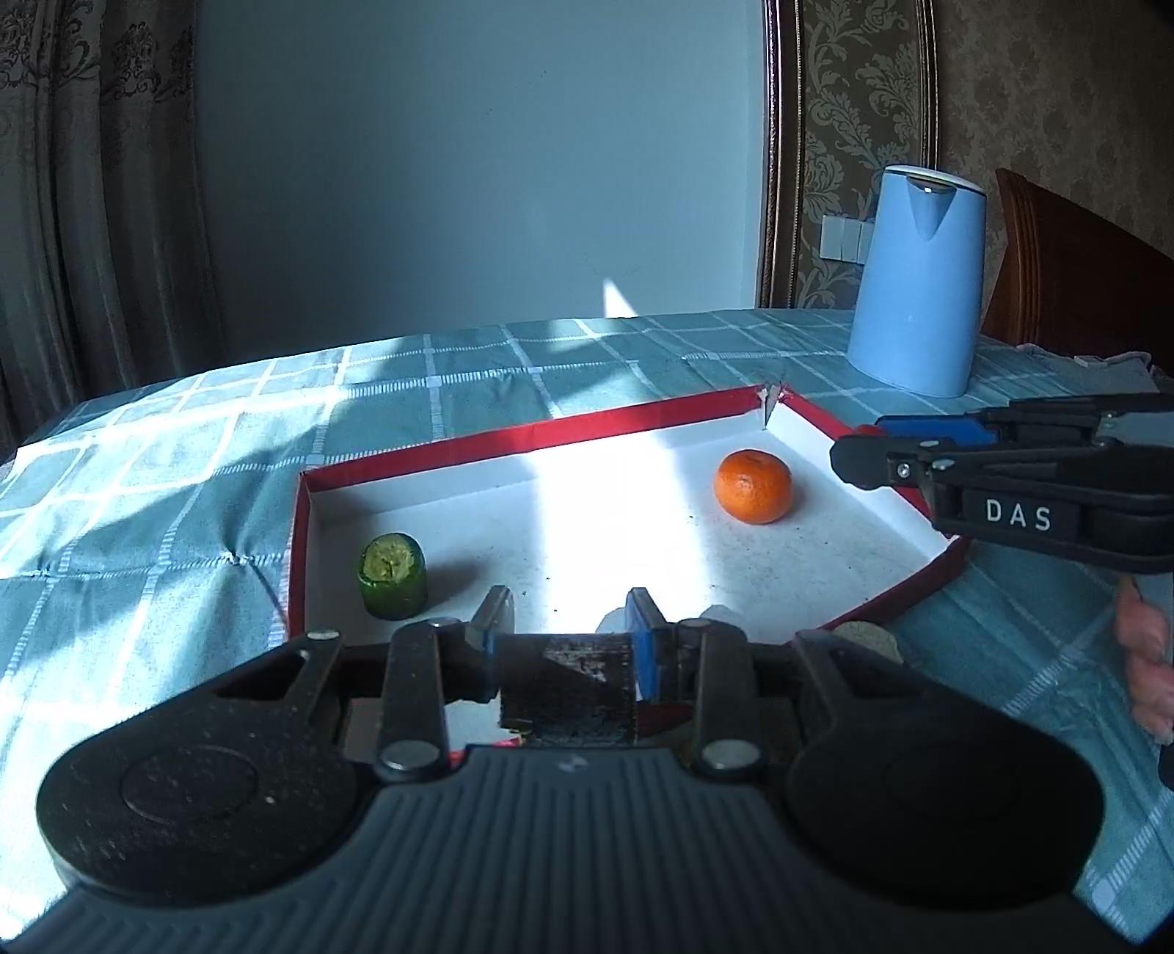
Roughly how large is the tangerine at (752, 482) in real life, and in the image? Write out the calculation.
Physical size ≈ 4.0 cm
Edge pixels: (752, 450), (752, 523)
Size in the image = 523 - 450 = 73 px
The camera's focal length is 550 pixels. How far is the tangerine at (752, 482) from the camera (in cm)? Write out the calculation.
Distance from the camera = focal length * physical size / size in the image = 550 * 4.0 / 73 = 30.1 cm
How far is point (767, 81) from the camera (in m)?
0.788
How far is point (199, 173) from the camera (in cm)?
89.7
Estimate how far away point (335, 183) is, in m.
0.954
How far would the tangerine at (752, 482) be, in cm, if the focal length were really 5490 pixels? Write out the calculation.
Distance from the camera = focal length * physical size / size in the image = 5490 * 4.0 / 73 = 300.8 cm
